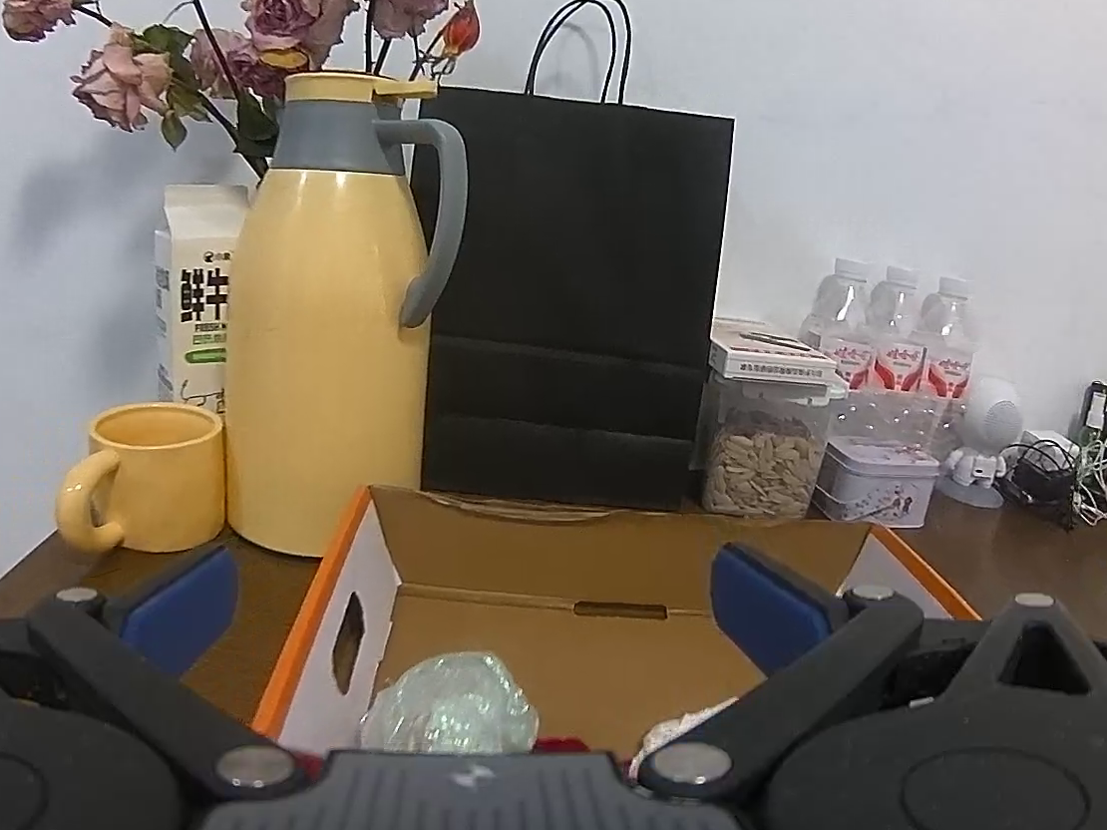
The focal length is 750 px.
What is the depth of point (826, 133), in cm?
64.4
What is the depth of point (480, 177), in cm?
57.2
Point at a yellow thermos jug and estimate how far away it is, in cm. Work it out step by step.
Location: (338, 286)
Edge pixels: (294, 554), (376, 76)
Span in pixels = sqrt((376 - 294)**2 + (554 - 76)**2) = 485 px
True span ~ 30.9 cm
Depth = focal length * true span / span in pixels = 750 * 30.9 / 485 = 47.8 cm
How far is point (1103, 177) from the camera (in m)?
0.628
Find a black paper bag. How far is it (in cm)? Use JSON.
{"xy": [570, 326], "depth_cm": 58.5}
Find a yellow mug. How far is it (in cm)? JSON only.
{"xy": [150, 475], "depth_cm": 43.6}
